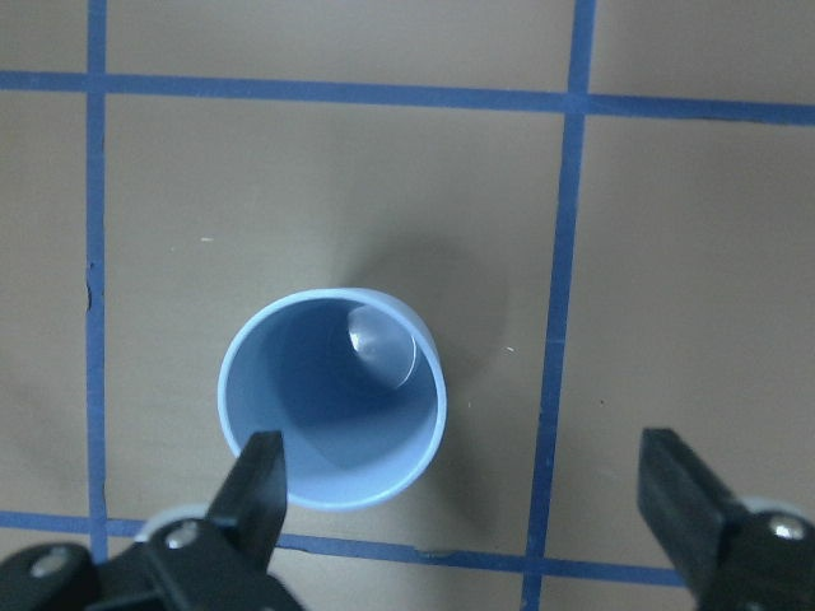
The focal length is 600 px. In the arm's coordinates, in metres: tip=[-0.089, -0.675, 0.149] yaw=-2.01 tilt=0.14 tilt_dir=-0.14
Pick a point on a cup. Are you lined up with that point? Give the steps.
Cup: at (335, 368)
Where the gripper would land: (459, 359)
Offset right in the image ≈ -0.064 m
Offset up in the image ≈ -0.003 m
Image right, in the arm's axes = (cos(yaw), sin(yaw)) = (cos(-2.01), sin(-2.01)) = (-0.425, -0.905)
Image up, in the arm's axes = (-sin(yaw), cos(yaw)) = (0.905, -0.425)
Move = offset right · image right + offset up · image up = -0.064 · (-0.425, -0.905) + (-0.003) · (0.905, -0.425) = (0.024, 0.059) m
New position = tip + move = (-0.089, -0.675) + (0.024, 0.059) = (-0.065, -0.616) m
Distance to move = √(0.024² + 0.059²) = 0.064 m
Lined up (within 0.02 m)? 0.064 ≥ 0.02, so no
